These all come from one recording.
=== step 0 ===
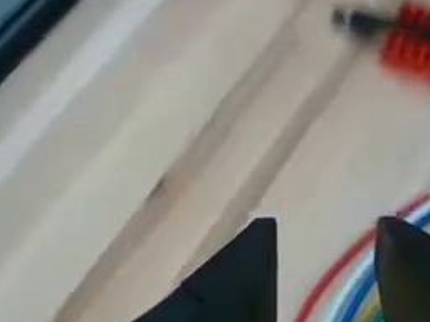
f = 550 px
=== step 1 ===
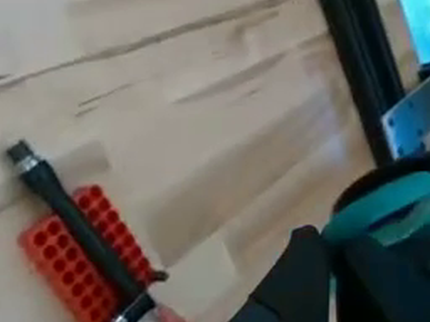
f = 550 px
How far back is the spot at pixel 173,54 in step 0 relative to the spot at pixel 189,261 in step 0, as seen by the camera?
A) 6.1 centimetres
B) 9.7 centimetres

A)

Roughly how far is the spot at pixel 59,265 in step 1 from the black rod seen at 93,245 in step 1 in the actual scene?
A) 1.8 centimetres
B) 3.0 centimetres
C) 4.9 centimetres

A)

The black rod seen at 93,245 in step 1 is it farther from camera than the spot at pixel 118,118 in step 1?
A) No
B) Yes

A)

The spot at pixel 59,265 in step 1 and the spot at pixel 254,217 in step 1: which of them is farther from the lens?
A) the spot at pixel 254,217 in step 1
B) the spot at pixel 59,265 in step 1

A)

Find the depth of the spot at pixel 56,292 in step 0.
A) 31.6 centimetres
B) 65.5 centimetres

A)

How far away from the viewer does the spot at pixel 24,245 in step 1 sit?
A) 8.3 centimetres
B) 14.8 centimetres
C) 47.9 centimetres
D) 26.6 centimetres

D)

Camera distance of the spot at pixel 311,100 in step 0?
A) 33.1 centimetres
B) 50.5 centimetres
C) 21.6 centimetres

A)

